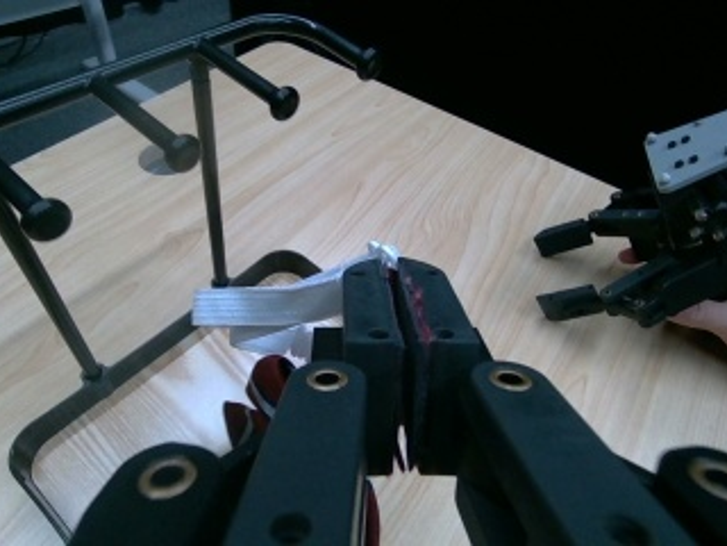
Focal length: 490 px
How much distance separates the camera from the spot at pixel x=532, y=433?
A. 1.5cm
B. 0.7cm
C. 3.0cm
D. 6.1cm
D
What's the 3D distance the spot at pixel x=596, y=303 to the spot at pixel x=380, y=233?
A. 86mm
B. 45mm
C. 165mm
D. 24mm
C
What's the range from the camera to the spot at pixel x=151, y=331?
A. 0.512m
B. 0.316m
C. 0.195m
B
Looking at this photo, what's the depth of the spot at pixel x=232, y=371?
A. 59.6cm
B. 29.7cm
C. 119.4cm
B
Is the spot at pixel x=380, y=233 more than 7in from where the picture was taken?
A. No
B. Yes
B
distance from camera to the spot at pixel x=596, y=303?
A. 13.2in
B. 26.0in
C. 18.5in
A
